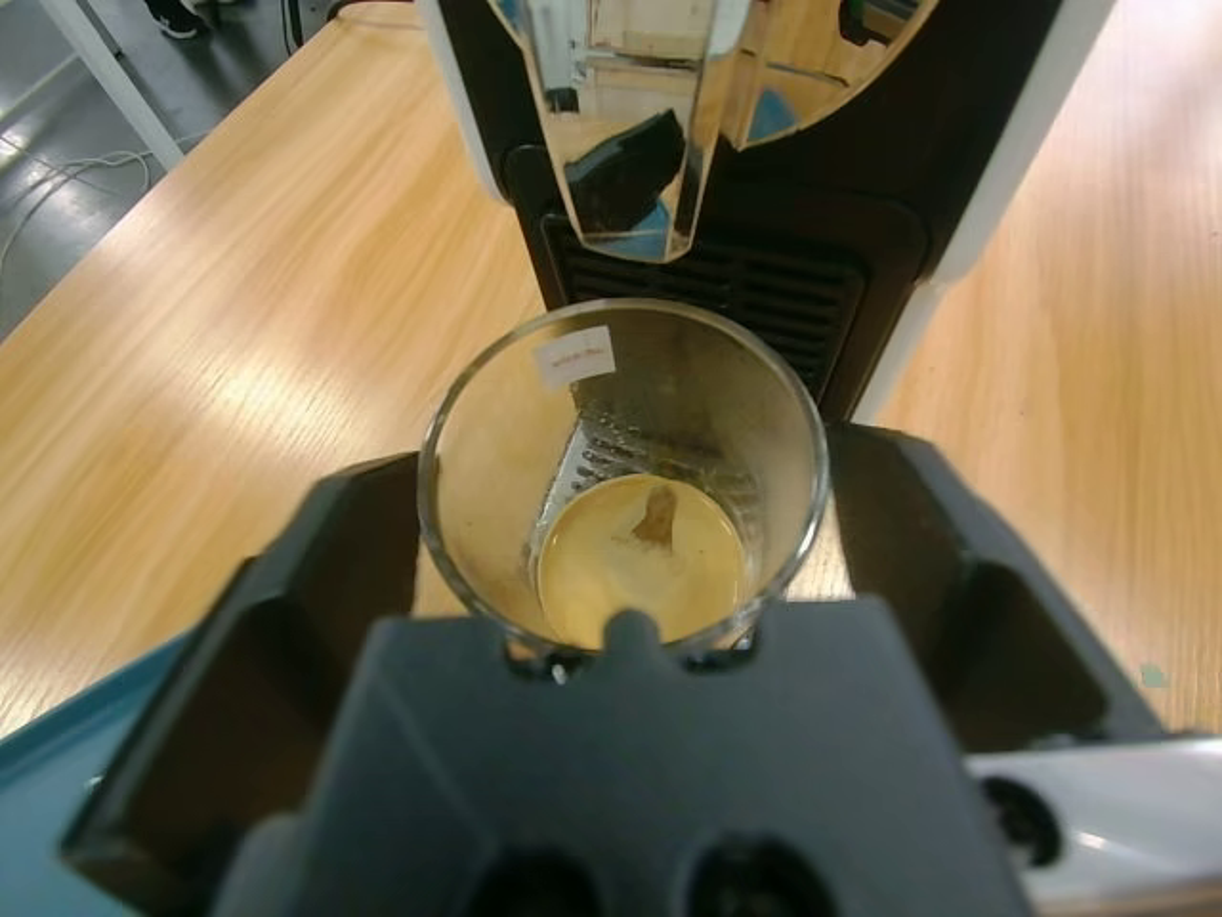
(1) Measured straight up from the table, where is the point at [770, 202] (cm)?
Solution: 12.3 cm
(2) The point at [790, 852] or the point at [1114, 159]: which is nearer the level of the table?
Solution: the point at [1114, 159]
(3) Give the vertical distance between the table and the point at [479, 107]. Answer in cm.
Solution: 13.4 cm
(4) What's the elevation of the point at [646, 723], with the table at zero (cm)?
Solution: 14.2 cm
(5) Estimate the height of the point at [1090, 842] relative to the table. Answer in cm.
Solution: 14.0 cm
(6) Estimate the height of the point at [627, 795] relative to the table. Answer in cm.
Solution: 14.4 cm
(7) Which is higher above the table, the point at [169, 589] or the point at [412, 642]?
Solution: the point at [412, 642]
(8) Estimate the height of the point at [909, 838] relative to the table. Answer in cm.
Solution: 14.5 cm
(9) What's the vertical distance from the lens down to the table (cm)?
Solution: 19.4 cm
